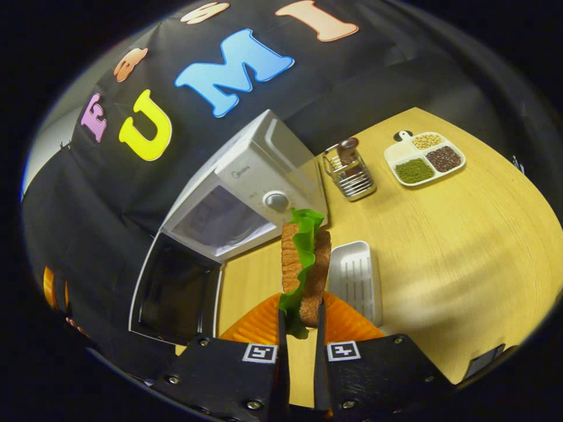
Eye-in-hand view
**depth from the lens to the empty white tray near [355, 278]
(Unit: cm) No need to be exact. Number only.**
26

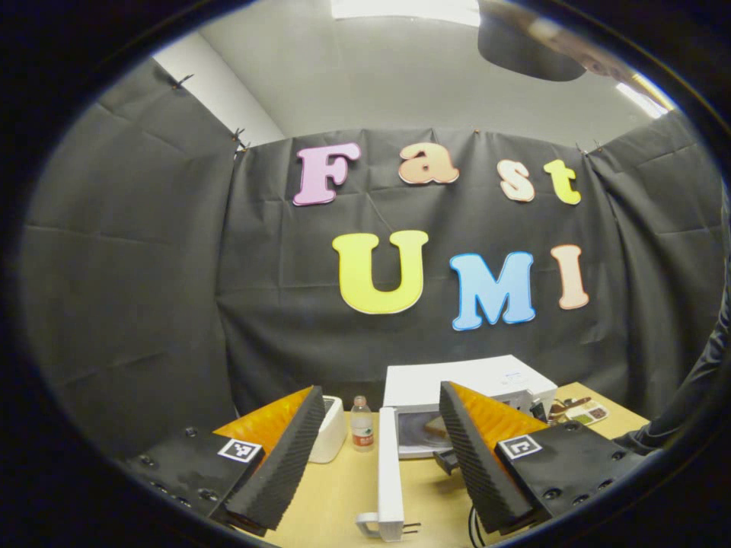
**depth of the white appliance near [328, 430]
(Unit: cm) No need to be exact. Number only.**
52

